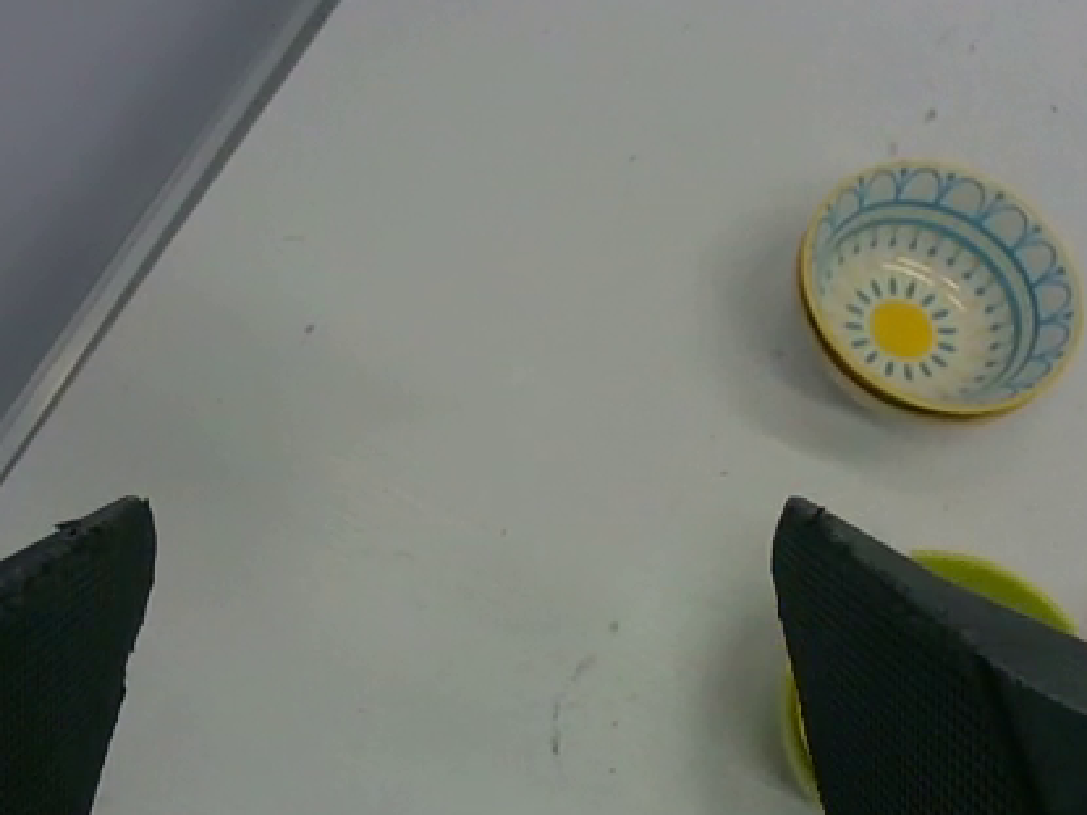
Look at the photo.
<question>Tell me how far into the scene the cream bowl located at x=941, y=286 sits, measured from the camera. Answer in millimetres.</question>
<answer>In camera coordinates, the cream bowl located at x=941, y=286 has a depth of 478 millimetres.</answer>
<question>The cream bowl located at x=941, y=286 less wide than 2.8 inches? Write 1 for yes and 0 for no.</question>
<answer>0</answer>
